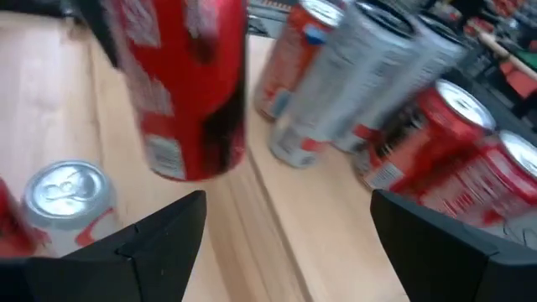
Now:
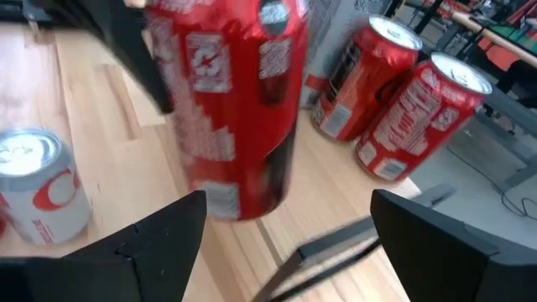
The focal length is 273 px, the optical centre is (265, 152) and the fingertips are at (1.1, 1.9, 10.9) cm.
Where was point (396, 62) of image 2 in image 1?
[462, 135]
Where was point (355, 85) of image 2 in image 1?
[411, 149]
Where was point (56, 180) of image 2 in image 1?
[100, 220]
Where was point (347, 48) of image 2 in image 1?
[408, 109]
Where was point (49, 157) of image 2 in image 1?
[95, 197]
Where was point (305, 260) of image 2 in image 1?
out of view
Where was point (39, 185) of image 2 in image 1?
[85, 226]
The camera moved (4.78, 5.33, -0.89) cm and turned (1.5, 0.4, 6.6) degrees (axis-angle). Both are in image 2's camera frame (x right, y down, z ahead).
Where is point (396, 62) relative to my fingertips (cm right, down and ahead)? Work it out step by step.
In image 1: (462, 135)
Lens distortion: small
With the camera's turn undone = (462, 135) rotated by (-1.5, -0.4, -6.6) degrees = (456, 120)
Disparity in x = 456 - 396 = 60 px
Pixels from centre = 456 - 265 = 191 px
Depth = (focal length * move right - pixels from centre * move ahead) / disparity = (273 * 4.78 - 191 * (-0.89)) / 60 = (1304.94 - (-169.99)) / 60 = 1474.93 / 60 = 24.6 cm
Right of the camera = (x - centre x) * depth / focal length = (396 - 265) * 24.6 / 273 = 11.8 cm
Down from the camera = (y - centre y) * depth / focal length = (62 - 152) * 24.6 / 273 = -8.1 cm
Offset = (right, down, depth) - fingertips = (11.8, -8.1, 24.6) - (1.1, 1.9, 10.9) = (10.7, -10.0, 13.7) cm
Between the fingers? no
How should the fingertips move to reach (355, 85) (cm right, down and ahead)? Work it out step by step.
In image 1: (411, 149)
Lens distortion: small
With the camera's turn undone = (411, 149) rotated by (-1.5, -0.4, -6.6) degrees = (408, 140)
Disparity in y = 140 - 85 = 55 px
Pixels from centre = 140 - 152 = -12 px
Depth = (focal length * move down - pixels from centre * move ahead) / disparity = (273 * 5.33 - (-12) * (-0.89)) / 55 = (1455.09 - 10.68) / 55 = 1444.41 / 55 = 26.3 cm
Right of the camera = (x - centre x) * depth / focal length = (355 - 265) * 26.3 / 273 = 8.7 cm
Down from the camera = (y - centre y) * depth / focal length = (85 - 152) * 26.3 / 273 = -6.5 cm
Offset = (right, down, depth) - fingertips = (8.7, -6.5, 26.3) - (1.1, 1.9, 10.9) = (7.6, -8.4, 15.4) cm
Between the fingers? no
